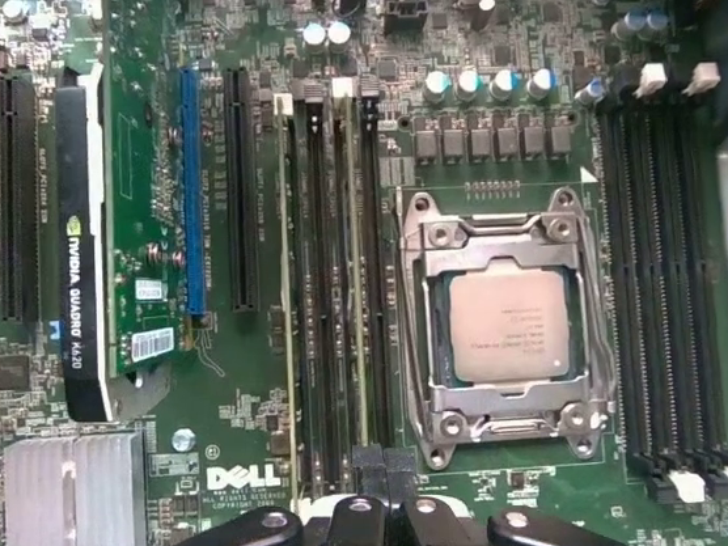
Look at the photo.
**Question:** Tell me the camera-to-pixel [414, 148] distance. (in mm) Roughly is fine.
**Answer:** 199 millimeters

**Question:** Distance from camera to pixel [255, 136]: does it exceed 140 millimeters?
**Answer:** Yep

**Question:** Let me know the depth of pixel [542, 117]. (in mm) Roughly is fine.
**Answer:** 204 millimeters

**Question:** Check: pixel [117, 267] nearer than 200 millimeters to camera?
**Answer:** Yep

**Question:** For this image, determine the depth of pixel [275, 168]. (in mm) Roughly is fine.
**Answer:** 196 millimeters

